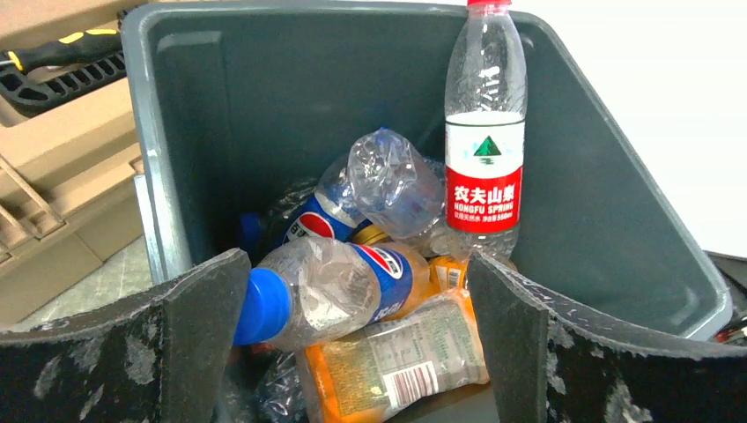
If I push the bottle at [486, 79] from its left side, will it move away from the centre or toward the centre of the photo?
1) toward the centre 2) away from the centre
2)

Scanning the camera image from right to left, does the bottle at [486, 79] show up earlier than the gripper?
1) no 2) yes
2)

